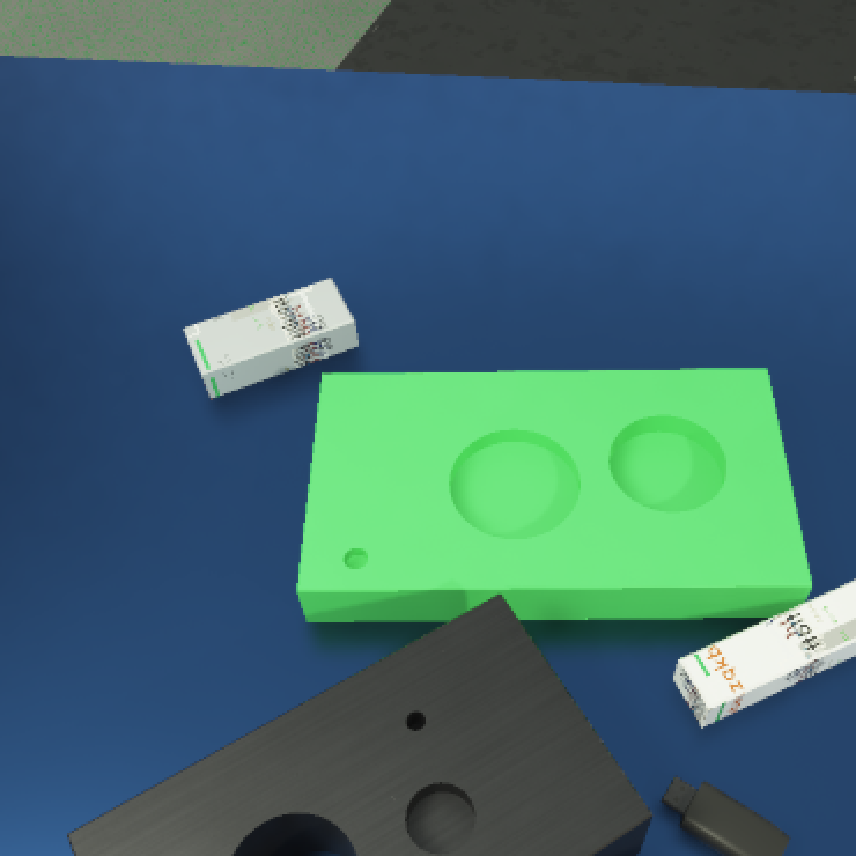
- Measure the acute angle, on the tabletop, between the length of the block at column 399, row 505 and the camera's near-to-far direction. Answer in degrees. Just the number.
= 84
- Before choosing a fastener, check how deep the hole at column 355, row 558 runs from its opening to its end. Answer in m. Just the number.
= 0.004
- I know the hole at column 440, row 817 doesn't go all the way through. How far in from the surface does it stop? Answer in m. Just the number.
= 0.007
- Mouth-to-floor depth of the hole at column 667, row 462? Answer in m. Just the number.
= 0.009
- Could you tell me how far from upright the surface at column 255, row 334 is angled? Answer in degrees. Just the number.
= 90
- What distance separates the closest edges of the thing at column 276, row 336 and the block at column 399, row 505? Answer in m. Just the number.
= 0.023
